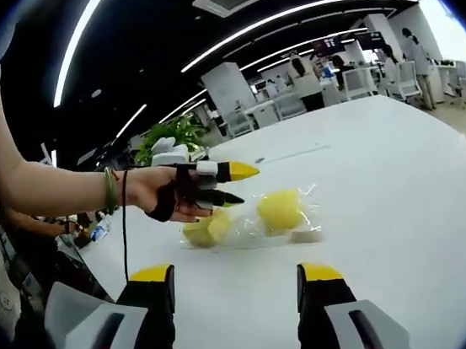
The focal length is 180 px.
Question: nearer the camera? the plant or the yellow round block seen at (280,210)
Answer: The yellow round block.

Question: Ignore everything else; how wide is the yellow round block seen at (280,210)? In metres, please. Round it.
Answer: Approx. 0.07 m.

